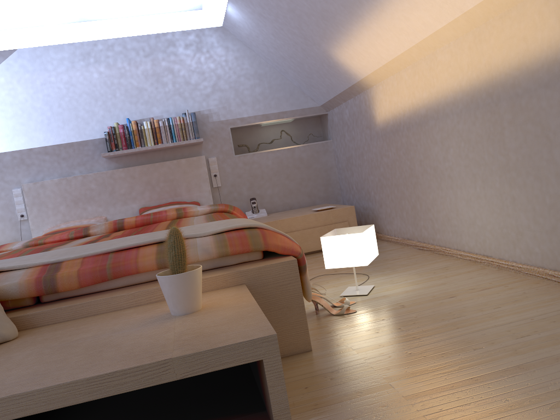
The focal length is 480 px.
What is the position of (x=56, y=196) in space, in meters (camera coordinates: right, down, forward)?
(-2.02, -0.12, 4.39)

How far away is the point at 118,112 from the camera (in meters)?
4.57

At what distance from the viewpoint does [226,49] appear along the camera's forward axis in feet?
15.5

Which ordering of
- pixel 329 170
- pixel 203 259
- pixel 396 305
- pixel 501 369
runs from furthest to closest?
pixel 329 170 → pixel 396 305 → pixel 203 259 → pixel 501 369

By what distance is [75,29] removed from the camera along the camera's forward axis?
4467 mm

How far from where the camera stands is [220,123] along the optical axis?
4.75 metres

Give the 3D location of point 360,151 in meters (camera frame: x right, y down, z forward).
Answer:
(0.70, -0.51, 4.26)

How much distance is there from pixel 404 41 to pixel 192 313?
87.2 inches

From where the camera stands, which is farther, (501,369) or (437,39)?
(437,39)

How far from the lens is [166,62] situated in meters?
4.63

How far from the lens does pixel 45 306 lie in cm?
173

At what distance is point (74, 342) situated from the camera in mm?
1393

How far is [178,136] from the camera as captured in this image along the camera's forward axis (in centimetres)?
449

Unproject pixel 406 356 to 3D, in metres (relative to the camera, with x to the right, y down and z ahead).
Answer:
(0.43, 0.50, 1.64)

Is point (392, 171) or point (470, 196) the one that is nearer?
point (470, 196)

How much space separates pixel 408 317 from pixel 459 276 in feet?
2.13

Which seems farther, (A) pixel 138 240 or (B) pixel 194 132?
(B) pixel 194 132

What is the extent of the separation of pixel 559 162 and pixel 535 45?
1.66 feet

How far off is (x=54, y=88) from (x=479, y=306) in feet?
13.4

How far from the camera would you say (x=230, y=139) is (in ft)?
15.7

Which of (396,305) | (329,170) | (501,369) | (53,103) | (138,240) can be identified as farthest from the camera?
(329,170)

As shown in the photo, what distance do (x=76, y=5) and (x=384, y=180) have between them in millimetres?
2961

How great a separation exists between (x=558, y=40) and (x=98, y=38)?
3.91m
